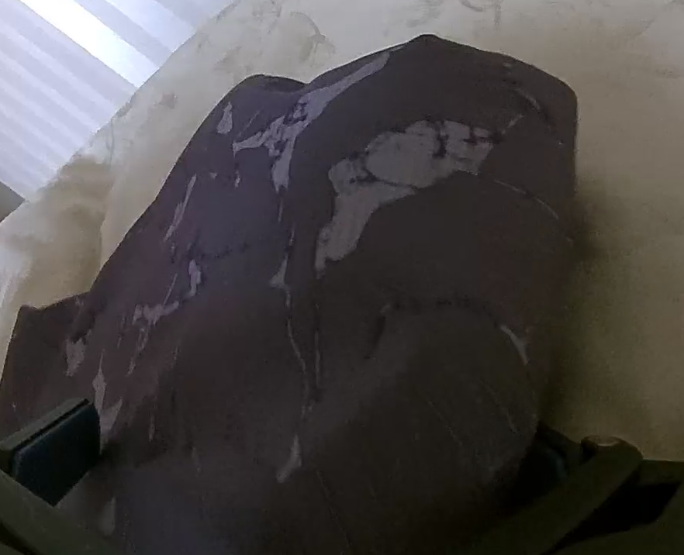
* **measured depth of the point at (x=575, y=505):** 0.07 m.
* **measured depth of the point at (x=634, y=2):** 0.20 m.
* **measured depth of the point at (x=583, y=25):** 0.21 m.
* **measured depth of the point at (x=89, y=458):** 0.12 m.
